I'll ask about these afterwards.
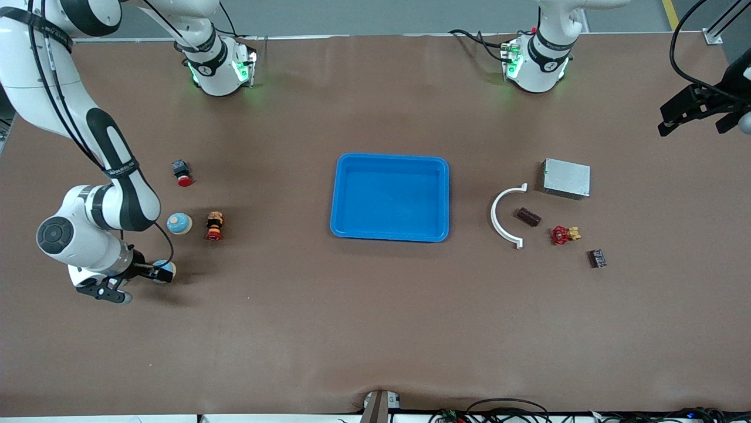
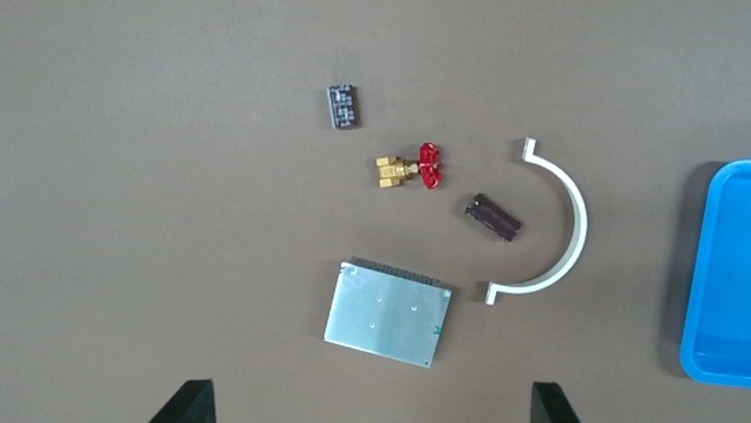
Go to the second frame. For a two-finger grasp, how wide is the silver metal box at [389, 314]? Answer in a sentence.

It measures about 13.3 centimetres.

